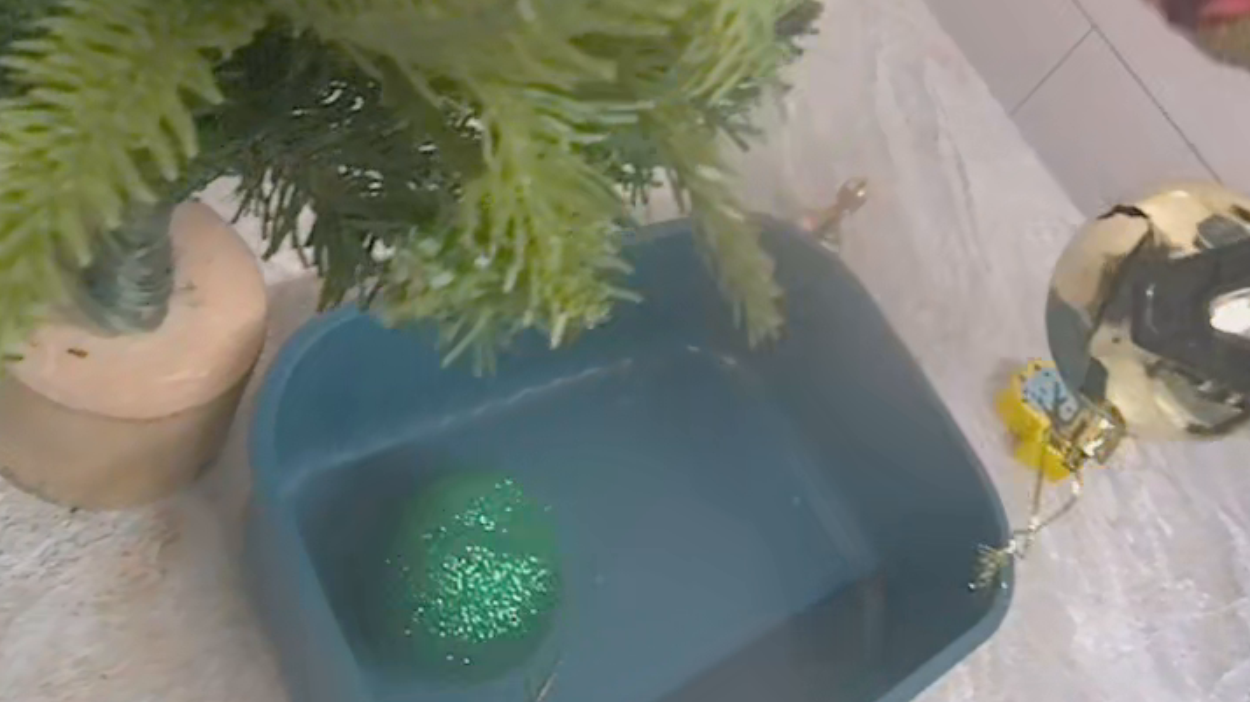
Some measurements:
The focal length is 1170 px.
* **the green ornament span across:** 0.048 meters
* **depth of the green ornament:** 0.337 meters
